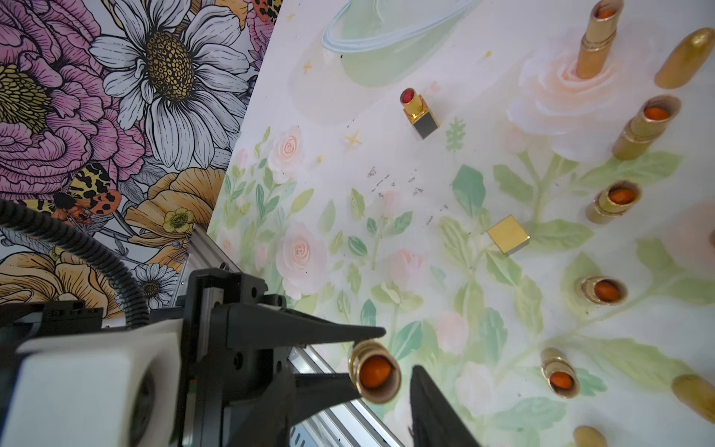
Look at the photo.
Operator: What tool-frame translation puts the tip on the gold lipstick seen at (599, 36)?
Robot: 0.180 metres to the right / 0.127 metres up / 0.163 metres forward
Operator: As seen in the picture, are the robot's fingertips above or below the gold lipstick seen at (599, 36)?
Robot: below
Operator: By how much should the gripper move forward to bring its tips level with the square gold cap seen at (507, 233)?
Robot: approximately 0.124 metres
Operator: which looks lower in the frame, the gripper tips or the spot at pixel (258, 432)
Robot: the spot at pixel (258, 432)
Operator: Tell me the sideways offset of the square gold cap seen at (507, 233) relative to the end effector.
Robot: 0.128 metres to the right
